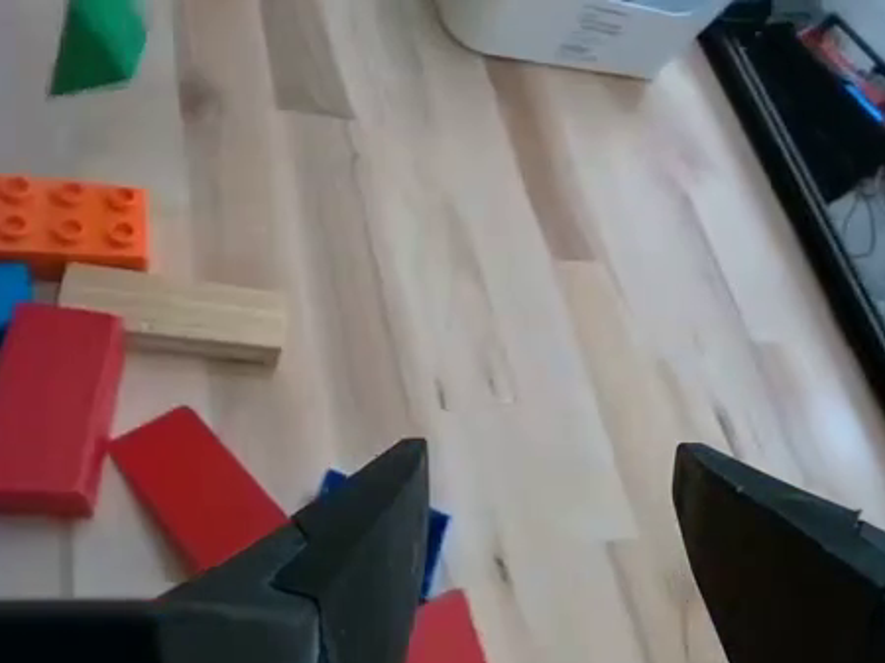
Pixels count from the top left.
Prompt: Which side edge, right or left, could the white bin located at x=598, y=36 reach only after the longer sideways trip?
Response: left

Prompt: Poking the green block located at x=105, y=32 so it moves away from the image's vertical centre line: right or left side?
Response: right

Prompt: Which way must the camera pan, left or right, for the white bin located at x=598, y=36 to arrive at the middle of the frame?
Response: right

